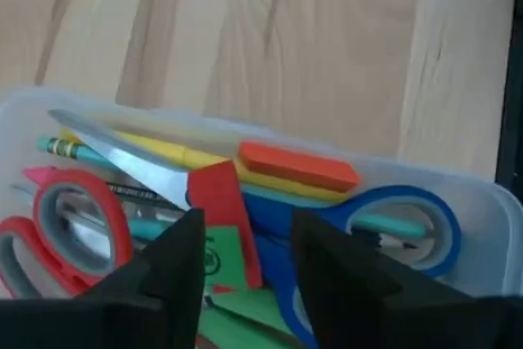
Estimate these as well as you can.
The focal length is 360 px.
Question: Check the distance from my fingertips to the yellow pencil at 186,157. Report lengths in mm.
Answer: Roughly 56 mm

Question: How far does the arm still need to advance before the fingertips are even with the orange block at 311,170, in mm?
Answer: Roughly 33 mm

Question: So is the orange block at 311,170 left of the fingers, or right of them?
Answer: Right

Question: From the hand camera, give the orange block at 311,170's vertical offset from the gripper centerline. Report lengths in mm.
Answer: Up: 5 mm

